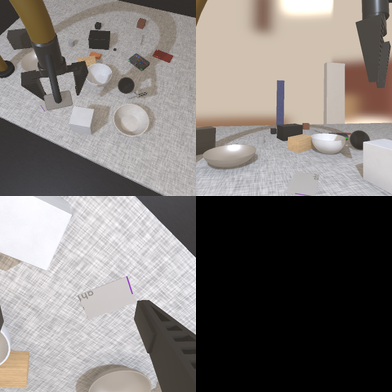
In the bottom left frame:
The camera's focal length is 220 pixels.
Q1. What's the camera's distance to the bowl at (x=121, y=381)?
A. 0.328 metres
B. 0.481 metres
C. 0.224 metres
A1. B

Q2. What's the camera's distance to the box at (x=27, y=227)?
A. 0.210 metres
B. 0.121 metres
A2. A

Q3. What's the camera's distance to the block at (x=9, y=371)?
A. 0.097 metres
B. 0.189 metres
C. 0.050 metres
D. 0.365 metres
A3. D

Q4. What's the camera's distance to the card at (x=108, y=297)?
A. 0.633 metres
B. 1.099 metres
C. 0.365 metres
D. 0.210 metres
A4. C

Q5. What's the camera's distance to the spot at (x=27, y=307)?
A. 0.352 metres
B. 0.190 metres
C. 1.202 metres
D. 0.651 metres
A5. A

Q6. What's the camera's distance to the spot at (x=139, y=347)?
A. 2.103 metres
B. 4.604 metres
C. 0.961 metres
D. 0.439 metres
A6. D

